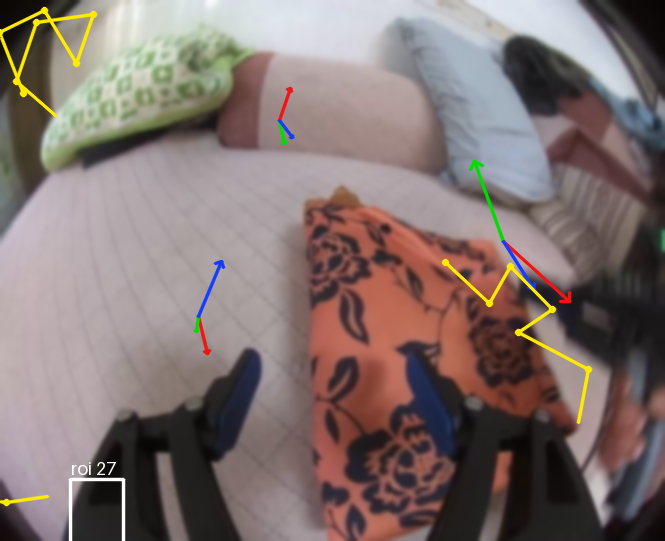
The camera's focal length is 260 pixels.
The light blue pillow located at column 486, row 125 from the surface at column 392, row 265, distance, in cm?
About 45.2 cm.
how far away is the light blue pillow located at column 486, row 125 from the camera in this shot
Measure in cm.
About 38.4 cm.
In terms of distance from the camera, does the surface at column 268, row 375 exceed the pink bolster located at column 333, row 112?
No.
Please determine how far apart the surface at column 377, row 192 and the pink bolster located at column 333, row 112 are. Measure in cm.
About 22.4 cm.
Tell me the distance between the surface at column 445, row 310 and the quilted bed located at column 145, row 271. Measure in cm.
About 29.7 cm.
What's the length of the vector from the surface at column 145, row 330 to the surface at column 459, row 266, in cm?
About 31.5 cm.
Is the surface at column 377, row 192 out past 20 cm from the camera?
Yes.
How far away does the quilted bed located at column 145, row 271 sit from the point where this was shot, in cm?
About 21.8 cm.
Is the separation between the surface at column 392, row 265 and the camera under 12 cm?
No.
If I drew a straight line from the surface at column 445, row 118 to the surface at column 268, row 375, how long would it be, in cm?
About 61.4 cm.
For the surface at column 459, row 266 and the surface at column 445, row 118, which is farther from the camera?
The surface at column 445, row 118.
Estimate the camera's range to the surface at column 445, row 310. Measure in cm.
About 20.3 cm.
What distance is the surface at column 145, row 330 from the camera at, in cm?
About 18.0 cm.
